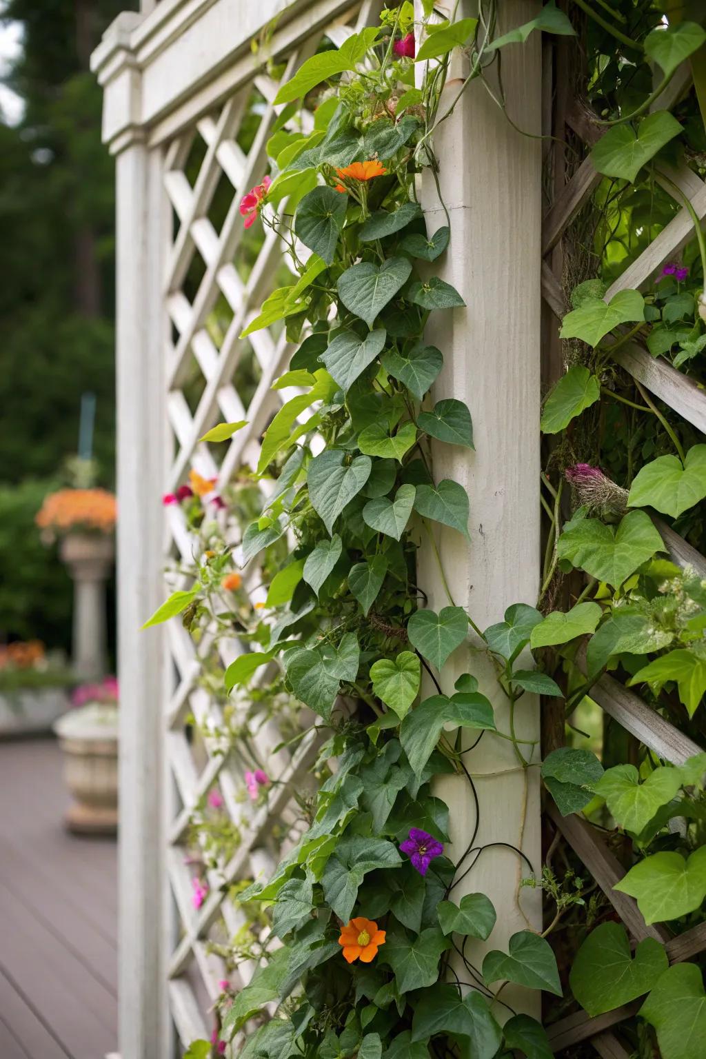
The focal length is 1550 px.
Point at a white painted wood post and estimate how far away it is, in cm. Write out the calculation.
Location: (138, 549)
Edges: (130, 15), (145, 1053)
Size in the image = √((145 - 130)² + (1053 - 15)²) = 1038 px
True size ≈ 180.5 cm
Distance from the camera = focal length × true size / size in the image = 1550 × 180.5 / 1038 = 269.5 cm
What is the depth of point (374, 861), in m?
1.863
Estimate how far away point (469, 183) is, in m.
1.880
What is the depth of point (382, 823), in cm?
189.9
